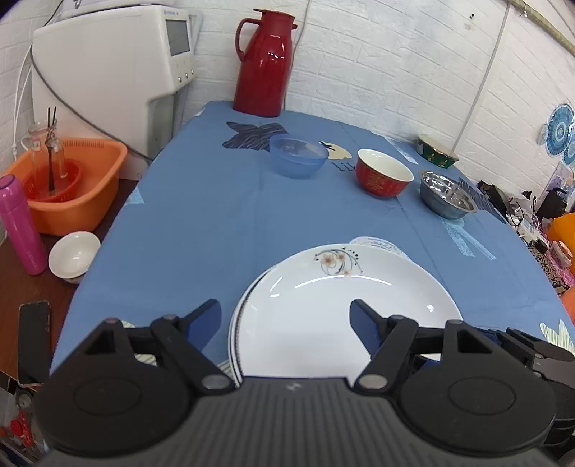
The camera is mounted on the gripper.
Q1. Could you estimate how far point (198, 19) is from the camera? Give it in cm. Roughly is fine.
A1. It's roughly 52 cm from the lens.

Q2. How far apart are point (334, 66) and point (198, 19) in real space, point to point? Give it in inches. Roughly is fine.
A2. Looks like 17 in.

